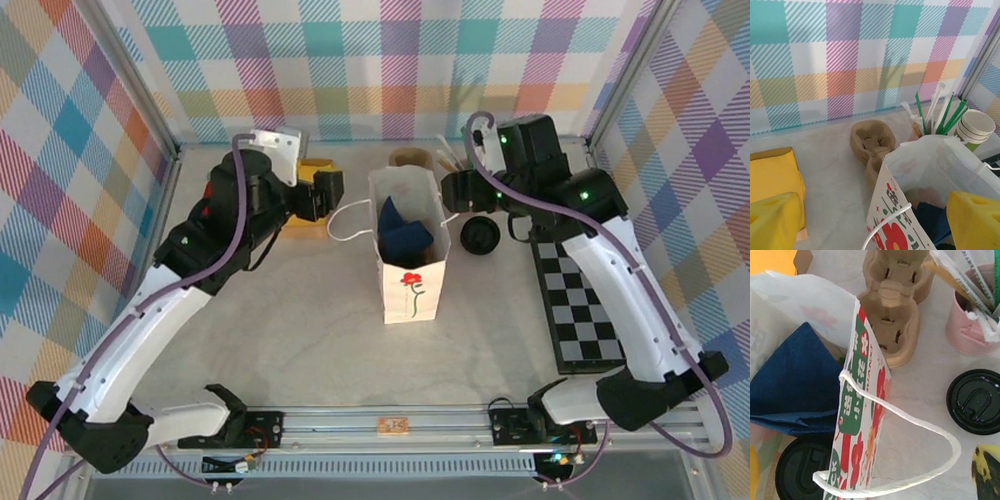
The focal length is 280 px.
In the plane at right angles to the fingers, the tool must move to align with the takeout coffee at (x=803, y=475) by 6.4 cm to the left and 18.1 cm down.
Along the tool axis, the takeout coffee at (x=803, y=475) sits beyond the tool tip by 14.6 cm.
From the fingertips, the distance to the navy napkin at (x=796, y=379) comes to 23.1 cm.
